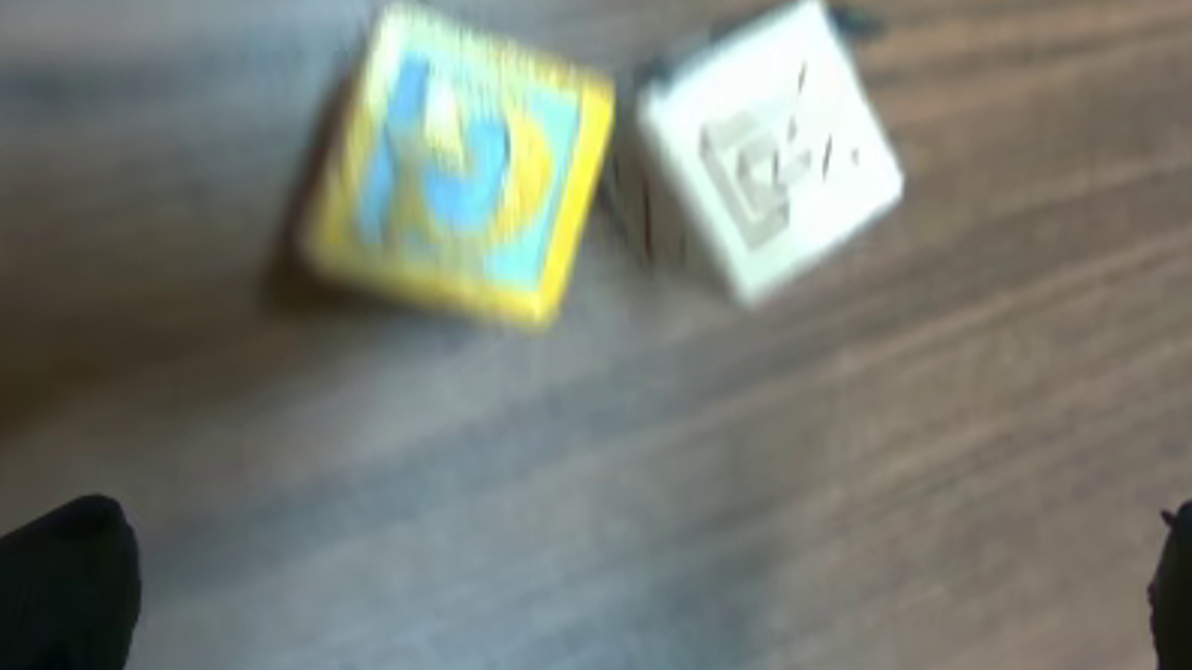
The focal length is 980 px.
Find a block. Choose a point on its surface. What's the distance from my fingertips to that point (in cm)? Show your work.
Where the fingertips would meet: pixel (619, 555), depth ≈ 9.5 cm
Block: pixel (469, 136), depth ≈ 11.2 cm
Forward = object depth − fingertip depth = 11.2 − 9.5 = 1.7 cm
Right of the fingertips ≈ -1.7 cm
Down from the fingertips ≈ -4.2 cm
Distance = √(forward² + right² + down²) = √(1.7² + (-1.7)² + (-4.2)²) = 4.8 cm
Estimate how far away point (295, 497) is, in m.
0.135
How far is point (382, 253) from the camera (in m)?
0.109
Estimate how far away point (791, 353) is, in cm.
16.3
